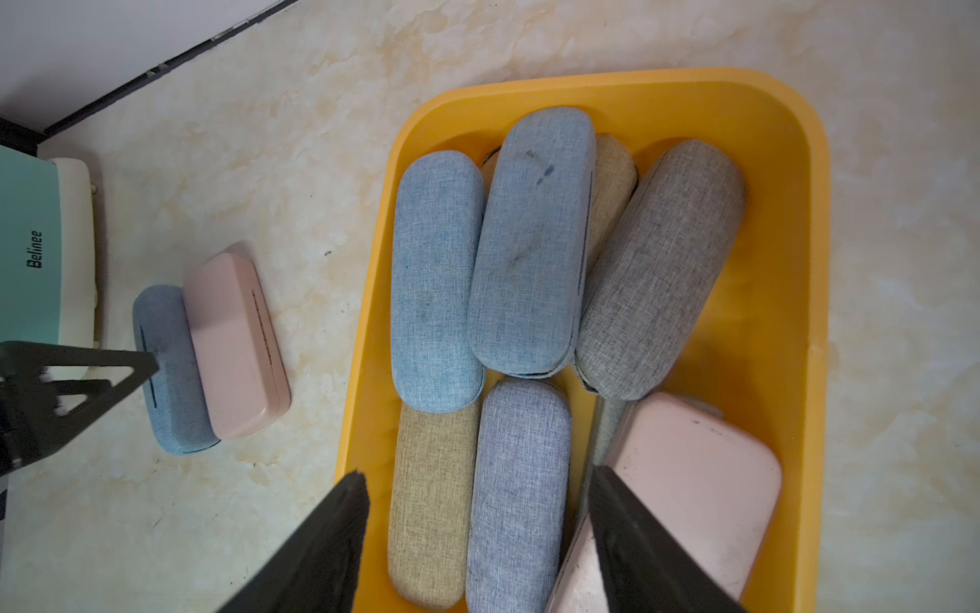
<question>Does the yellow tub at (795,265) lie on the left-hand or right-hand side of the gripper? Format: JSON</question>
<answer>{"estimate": "right"}</answer>
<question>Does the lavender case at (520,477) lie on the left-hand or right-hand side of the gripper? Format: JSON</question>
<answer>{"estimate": "right"}</answer>
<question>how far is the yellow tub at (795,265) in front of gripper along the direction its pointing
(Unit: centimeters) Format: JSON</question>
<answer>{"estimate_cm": 10.2}</answer>
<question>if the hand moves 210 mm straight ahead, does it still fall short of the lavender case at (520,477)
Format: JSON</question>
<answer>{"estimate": false}</answer>
